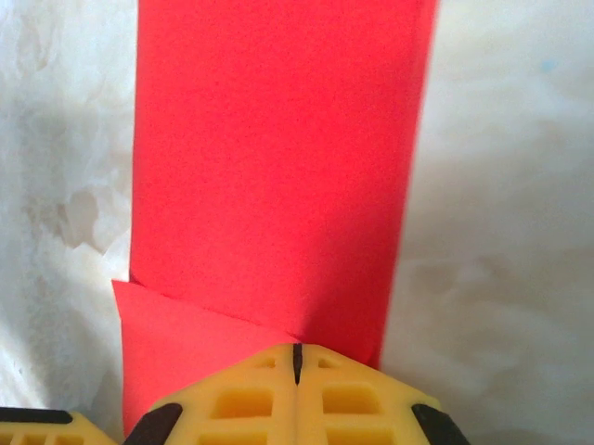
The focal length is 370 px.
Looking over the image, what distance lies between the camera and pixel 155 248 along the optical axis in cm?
12.9

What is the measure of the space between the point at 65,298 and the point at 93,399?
5.0 cm

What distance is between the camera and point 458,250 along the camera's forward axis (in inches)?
2.84

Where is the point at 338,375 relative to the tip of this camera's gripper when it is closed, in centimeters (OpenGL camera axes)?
(0.8, 0.5, 2.0)

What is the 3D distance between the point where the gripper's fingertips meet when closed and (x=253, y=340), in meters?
0.018

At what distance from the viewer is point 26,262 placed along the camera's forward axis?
0.659ft

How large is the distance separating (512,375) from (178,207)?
10.1 centimetres

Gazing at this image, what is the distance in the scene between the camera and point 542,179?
6.3 cm

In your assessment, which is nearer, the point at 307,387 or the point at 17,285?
the point at 307,387

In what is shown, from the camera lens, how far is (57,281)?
18.0cm

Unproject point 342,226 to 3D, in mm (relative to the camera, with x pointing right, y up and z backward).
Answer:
(11, 0, -86)

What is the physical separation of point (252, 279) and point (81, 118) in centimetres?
11.1

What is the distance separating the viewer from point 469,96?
0.226 feet

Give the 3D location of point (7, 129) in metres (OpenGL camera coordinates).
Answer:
(-0.161, 0.054, -0.201)

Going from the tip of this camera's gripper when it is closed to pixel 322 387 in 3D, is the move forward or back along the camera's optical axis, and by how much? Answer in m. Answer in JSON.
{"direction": "back", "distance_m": 0.024}

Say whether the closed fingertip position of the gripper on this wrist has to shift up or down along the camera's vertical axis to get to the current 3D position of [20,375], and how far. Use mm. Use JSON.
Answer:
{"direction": "down", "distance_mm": 55}

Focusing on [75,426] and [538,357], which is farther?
[75,426]

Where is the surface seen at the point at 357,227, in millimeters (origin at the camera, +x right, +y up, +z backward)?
(14, 0, -84)

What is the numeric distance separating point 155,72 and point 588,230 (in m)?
0.125

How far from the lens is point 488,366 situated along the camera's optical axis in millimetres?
71

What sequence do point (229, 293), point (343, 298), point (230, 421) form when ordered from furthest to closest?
point (229, 293), point (343, 298), point (230, 421)

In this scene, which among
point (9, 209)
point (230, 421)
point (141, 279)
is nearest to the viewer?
point (230, 421)

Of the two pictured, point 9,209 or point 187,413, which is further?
point 9,209

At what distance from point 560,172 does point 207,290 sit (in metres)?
0.095

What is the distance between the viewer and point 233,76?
0.101 meters

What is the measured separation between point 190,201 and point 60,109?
98 mm

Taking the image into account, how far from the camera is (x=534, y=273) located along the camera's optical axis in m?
0.065
